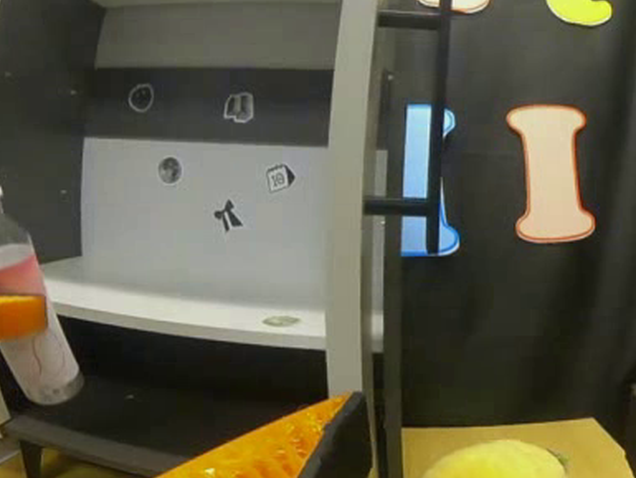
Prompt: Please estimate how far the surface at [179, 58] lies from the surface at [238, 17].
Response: Just about 11.8 cm.

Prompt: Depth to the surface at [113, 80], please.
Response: 77.5 cm or so.

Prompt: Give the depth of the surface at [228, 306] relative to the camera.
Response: Somewhere near 61.9 cm.

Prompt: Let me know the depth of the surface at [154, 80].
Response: Looks like 77.7 cm.

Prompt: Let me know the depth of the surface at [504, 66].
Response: The surface at [504, 66] sits about 94.2 cm away.

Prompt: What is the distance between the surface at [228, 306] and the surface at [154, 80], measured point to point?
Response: It's about 42.3 cm.

